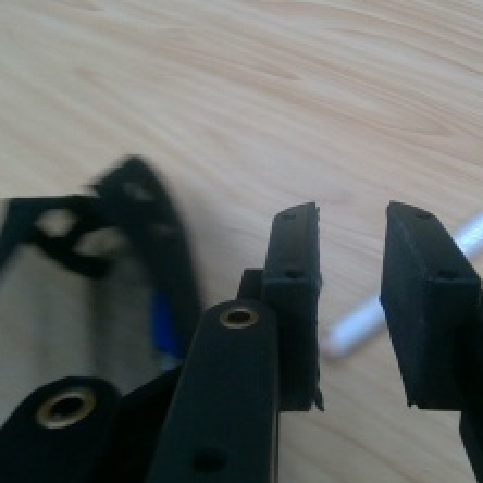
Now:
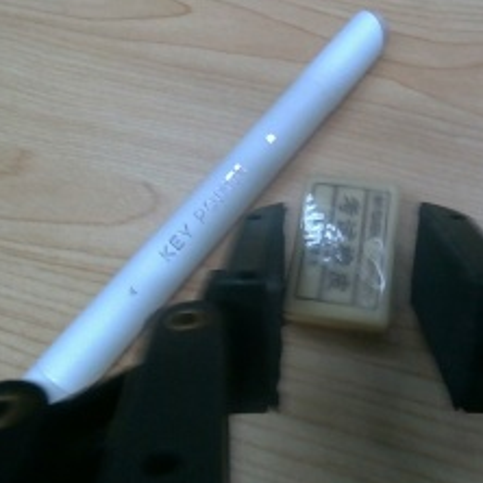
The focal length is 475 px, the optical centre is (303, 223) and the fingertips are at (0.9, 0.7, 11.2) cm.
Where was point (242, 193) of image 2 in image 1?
[480, 244]
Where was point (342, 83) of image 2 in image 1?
out of view
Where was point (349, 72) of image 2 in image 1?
out of view
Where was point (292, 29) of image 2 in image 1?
out of view
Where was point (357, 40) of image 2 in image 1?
out of view
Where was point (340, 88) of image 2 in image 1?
out of view
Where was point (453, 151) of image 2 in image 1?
out of view
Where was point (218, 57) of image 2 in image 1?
[464, 164]
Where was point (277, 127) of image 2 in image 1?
out of view
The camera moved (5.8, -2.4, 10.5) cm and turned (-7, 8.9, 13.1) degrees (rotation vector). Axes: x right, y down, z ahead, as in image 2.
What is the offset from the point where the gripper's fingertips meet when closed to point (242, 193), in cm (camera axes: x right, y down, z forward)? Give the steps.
In image 1: (480, 244)
Lens distortion: small
Without the rotation = (480, 244) rotated by (7, -8.9, -13.1) degrees = (395, 156)
Parallax in x = 395 - 242 = 153 px
Pixels from centre = 395 - 303 = 92 px
Depth = (focal length * move right - pixels from centre * move ahead) / parallax = (475 * 5.8 - 92 * 10.5) / 153 = (2755 - 966) / 153 = 1789 / 153 = 11.7 cm
Right of the camera = (x - centre x) * depth / focal length = (242 - 303) * 11.7 / 475 = -1.5 cm
Down from the camera = (y - centre y) * depth / focal length = (193 - 223) * 11.7 / 475 = -0.7 cm
Offset = (right, down, depth) - fingertips = (-1.5, -0.7, 11.7) - (0.9, 0.7, 11.2) = (-2.4, -1.4, 0.5) cm
Is that point where the fingertips would close? maybe
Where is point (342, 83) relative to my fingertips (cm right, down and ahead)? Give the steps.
In image 1: out of view, so can't triangulate
Depth ~ 12.5 cm
Right of the camera = (x - centre x) * depth / focal length = (342 - 303) * 12.5 / 475 = 1.0 cm
Down from the camera = (y - centre y) * depth / focal length = (83 - 223) * 12.5 / 475 = -3.7 cm
Offset = (right, down, depth) - fingertips = (1.0, -3.7, 12.5) - (0.9, 0.7, 11.2) = (0.1, -4.4, 1.3) cm
Is that point where the fingertips would close? no
